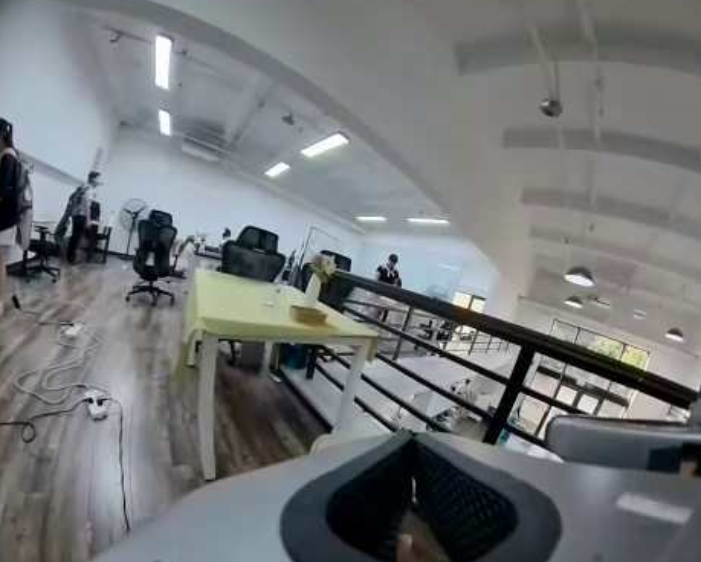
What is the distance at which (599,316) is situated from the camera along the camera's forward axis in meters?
3.779

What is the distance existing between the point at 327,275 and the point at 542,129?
3.178m

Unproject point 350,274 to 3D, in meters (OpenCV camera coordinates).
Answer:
(-0.001, -0.048, 1.600)

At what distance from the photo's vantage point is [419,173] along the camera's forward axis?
84.35 inches

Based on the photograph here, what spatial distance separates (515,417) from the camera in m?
4.797

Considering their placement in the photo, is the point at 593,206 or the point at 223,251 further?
the point at 593,206

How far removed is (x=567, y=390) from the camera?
4370mm

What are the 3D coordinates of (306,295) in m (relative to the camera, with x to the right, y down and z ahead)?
(-0.241, 0.076, 1.274)

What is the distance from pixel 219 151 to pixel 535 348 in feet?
22.087

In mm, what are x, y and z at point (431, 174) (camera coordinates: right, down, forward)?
(789, -1129, 2237)

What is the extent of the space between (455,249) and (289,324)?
5266 millimetres

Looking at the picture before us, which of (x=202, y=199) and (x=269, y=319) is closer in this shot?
(x=269, y=319)

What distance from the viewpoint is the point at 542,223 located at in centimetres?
362.7

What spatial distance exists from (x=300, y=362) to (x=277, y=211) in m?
5.169

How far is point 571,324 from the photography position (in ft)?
14.868

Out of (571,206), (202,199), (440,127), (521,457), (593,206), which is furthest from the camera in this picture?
(202,199)

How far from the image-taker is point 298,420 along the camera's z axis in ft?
4.483

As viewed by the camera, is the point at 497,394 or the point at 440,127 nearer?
the point at 440,127

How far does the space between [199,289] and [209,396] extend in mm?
507

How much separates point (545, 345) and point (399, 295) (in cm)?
75.2

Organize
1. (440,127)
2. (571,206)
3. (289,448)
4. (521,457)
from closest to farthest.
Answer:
(521,457)
(289,448)
(440,127)
(571,206)

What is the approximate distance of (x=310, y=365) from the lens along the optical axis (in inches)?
70.15

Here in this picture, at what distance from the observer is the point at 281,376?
1900 mm
